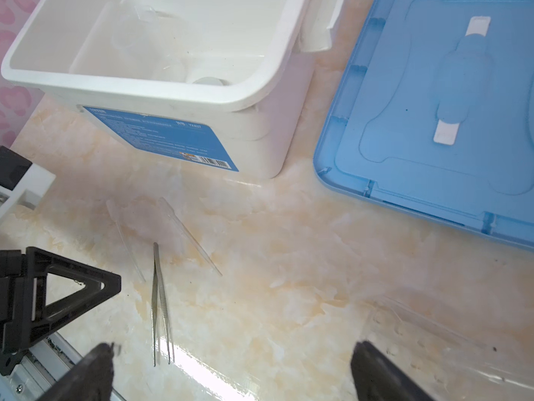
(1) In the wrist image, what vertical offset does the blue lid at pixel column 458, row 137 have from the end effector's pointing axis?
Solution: 0.032 meters up
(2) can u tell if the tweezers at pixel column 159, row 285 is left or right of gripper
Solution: left
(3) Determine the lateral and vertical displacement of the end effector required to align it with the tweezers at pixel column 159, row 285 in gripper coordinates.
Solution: 0.091 meters left and 0.143 meters down
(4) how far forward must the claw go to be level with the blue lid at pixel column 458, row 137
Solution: approximately 0.209 meters
